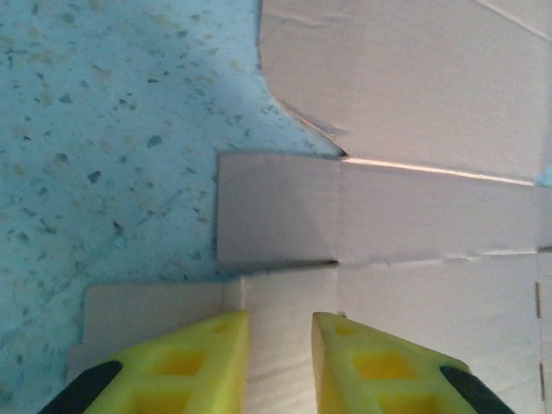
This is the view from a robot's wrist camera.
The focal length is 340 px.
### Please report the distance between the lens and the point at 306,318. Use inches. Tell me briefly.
Looking through the camera, the point at 306,318 is about 4.9 inches away.

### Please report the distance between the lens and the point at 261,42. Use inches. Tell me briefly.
Looking through the camera, the point at 261,42 is about 4.3 inches away.

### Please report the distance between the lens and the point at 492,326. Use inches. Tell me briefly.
Looking through the camera, the point at 492,326 is about 7.3 inches away.

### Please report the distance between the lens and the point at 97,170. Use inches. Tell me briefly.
Looking through the camera, the point at 97,170 is about 3.6 inches away.

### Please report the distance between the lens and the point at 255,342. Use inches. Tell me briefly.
Looking through the camera, the point at 255,342 is about 4.6 inches away.

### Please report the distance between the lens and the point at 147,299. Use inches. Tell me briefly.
Looking through the camera, the point at 147,299 is about 3.8 inches away.

